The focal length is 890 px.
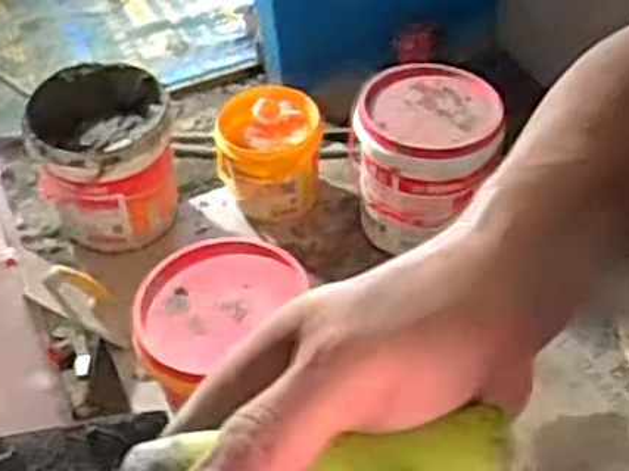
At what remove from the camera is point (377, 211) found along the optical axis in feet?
6.313

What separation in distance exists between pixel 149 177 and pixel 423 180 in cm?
63.6

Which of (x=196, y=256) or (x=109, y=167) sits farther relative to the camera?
(x=109, y=167)

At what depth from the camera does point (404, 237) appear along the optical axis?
1.934 m

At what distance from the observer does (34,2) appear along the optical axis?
107.94 inches

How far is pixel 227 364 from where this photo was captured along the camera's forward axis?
0.902 feet

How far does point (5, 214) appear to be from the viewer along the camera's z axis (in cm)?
210.1

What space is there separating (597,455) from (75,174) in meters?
1.157

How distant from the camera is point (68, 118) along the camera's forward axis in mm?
2057

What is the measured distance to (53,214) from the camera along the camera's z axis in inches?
87.63

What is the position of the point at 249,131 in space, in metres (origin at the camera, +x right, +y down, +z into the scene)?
(-0.145, -0.232, 1.989)

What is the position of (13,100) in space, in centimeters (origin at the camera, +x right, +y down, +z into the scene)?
(-82.0, -36.8, 245.6)

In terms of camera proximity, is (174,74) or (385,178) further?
(174,74)

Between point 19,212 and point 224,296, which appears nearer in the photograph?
point 224,296

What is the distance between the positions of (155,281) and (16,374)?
476mm

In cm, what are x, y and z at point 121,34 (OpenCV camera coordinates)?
(-55.8, -58.2, 258.9)

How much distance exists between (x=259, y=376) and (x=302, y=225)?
1845 millimetres

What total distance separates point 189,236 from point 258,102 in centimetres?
39.7

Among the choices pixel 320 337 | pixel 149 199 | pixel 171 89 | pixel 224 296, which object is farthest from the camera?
pixel 171 89

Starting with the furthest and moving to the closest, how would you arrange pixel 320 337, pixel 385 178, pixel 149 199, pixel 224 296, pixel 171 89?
pixel 171 89 → pixel 149 199 → pixel 385 178 → pixel 224 296 → pixel 320 337

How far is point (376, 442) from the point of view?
25.5 cm

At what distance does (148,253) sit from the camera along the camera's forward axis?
6.958 ft

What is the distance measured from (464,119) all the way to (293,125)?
39.8 centimetres
